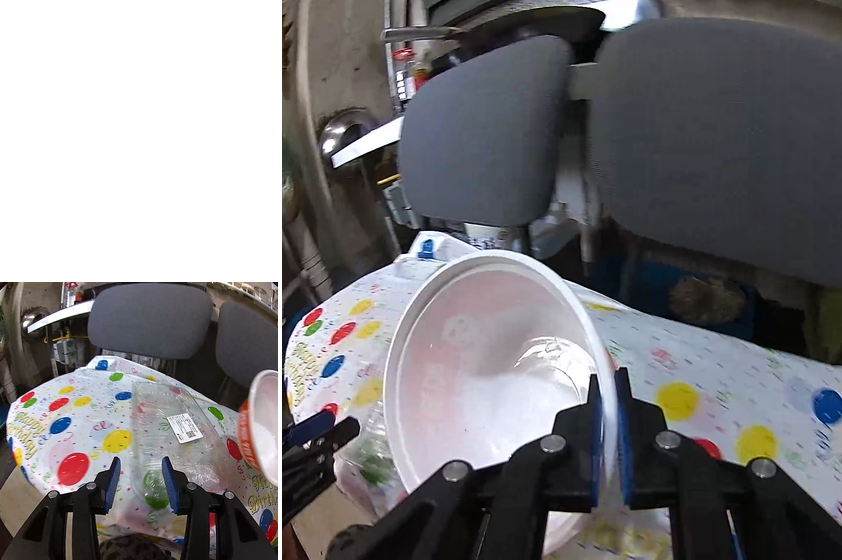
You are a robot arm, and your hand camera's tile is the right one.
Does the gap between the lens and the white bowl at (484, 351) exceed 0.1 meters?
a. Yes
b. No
a
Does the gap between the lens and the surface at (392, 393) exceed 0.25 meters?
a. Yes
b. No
b
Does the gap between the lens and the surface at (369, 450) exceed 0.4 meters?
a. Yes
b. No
b
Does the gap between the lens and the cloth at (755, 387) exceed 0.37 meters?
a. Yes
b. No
b
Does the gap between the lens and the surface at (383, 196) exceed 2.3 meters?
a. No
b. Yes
a
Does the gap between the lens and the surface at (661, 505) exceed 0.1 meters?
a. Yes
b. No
b
